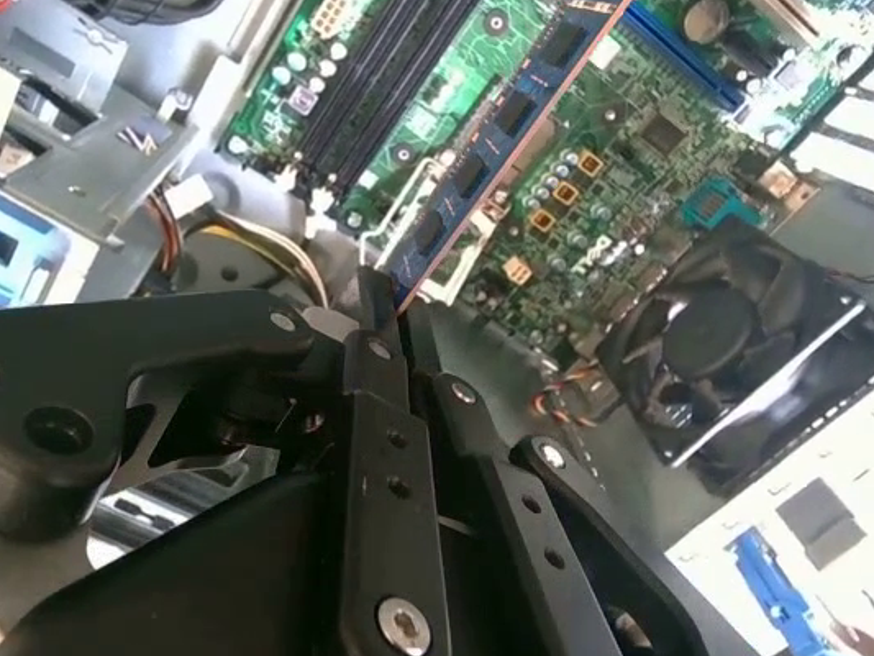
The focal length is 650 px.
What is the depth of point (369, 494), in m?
0.078
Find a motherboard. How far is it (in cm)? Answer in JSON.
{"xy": [410, 33], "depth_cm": 30.0}
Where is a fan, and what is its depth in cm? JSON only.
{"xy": [741, 305], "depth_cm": 26.8}
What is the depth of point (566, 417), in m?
0.339
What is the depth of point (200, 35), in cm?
31.6
